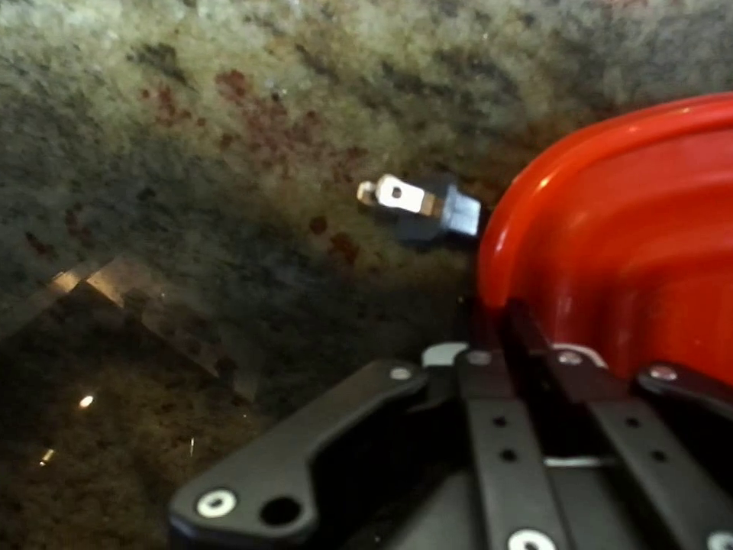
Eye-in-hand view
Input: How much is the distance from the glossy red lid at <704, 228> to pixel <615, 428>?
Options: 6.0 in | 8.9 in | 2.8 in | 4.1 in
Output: 4.1 in
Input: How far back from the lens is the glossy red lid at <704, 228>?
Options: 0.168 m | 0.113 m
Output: 0.168 m
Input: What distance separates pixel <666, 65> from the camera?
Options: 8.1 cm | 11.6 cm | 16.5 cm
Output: 16.5 cm
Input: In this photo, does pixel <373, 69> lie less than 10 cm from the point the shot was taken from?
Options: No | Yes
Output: No
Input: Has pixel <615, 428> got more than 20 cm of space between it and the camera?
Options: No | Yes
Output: No
